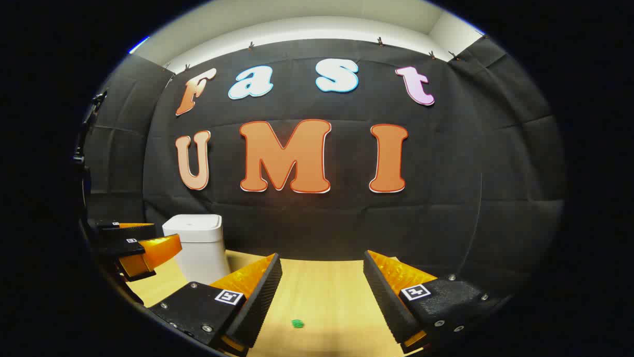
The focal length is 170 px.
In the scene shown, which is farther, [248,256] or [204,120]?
[248,256]

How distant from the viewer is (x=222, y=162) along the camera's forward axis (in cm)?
64.4

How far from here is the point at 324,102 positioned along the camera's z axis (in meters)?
0.637

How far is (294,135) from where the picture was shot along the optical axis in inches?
24.94

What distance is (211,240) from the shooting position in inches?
16.22

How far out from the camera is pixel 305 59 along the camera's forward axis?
24.77 inches

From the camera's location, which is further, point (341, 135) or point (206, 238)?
point (341, 135)

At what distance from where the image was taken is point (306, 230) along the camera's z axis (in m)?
0.684

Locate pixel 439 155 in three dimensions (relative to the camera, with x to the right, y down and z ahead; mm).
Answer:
(603, -129, 652)

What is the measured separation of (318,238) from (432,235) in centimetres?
61.7

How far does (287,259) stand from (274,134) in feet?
2.156

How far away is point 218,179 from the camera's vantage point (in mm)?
652

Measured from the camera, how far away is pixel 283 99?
634 mm

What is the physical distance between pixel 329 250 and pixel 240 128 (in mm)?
725

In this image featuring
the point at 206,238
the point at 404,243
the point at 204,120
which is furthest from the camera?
the point at 404,243

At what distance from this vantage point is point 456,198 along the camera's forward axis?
0.670 metres

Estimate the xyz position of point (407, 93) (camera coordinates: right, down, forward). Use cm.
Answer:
(44.8, -47.7, 63.8)

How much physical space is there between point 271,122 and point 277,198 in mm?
360

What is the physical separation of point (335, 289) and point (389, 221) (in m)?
0.404

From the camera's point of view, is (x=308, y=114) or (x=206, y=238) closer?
(x=206, y=238)

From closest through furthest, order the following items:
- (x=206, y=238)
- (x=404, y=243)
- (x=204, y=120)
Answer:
(x=206, y=238) → (x=204, y=120) → (x=404, y=243)

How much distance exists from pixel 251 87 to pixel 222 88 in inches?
6.32

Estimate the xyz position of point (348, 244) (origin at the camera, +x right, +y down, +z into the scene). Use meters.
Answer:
(0.145, 0.341, 0.693)
